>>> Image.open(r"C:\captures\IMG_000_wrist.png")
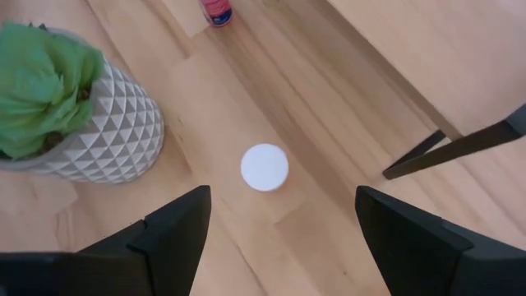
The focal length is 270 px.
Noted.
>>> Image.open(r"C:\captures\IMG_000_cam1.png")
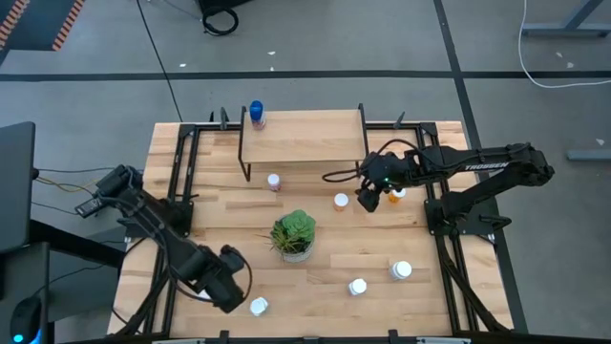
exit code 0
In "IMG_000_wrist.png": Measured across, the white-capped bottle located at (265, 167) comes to 5cm.
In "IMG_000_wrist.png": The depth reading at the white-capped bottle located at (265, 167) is 25cm.
